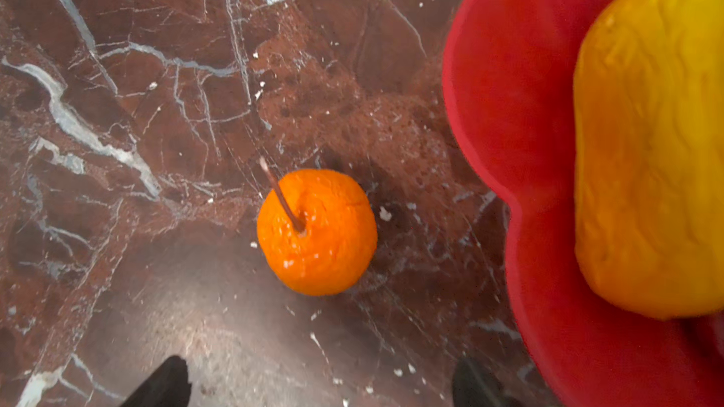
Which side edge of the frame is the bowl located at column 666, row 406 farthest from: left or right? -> Left
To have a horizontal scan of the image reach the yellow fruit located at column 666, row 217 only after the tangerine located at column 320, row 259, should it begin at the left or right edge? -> Left
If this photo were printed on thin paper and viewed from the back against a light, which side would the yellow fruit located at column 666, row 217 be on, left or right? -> Left
